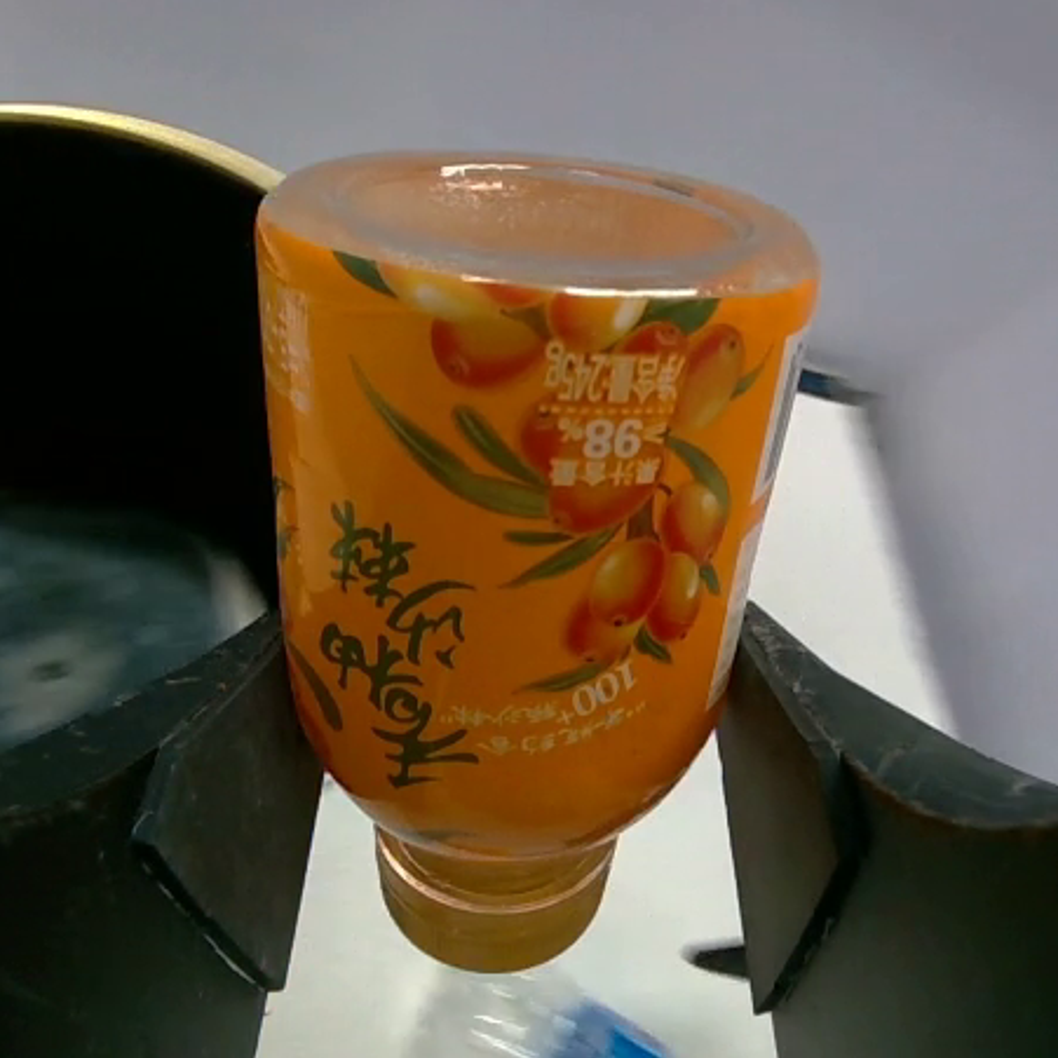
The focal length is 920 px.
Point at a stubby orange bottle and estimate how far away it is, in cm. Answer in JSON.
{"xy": [533, 357], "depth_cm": 8.1}
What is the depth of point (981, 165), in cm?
68.9
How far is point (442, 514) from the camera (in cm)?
8.9
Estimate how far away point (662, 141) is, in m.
0.634
